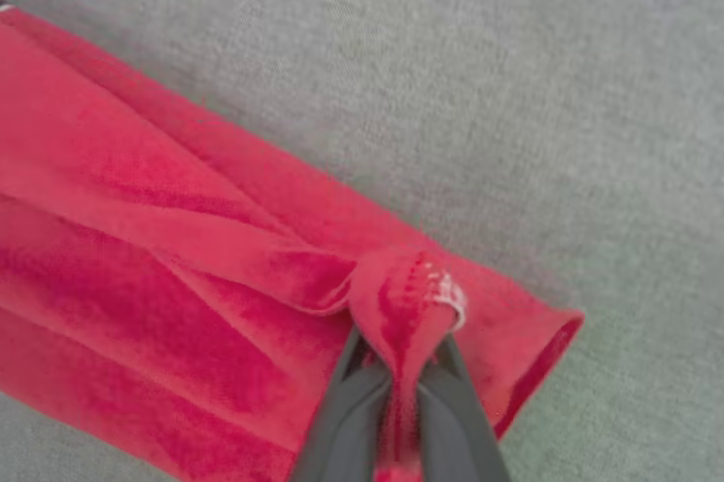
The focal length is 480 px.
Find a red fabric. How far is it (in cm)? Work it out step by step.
Location: (36, 214)
Edges: (5, 391), (174, 96)
Size in pixels = √((174 - 5)² + (391 - 96)²) = 340 px
Physical size ≈ 12.4 cm
Distance from the camera = focal length × physical size / size in pixels = 480 × 12.4 / 340 = 17.5 cm
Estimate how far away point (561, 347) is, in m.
0.150
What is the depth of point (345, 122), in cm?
16.3
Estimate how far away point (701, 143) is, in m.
0.151
